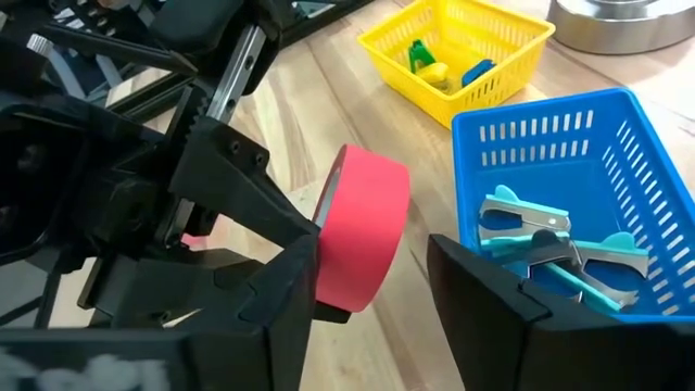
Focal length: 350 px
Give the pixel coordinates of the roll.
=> (364, 229)
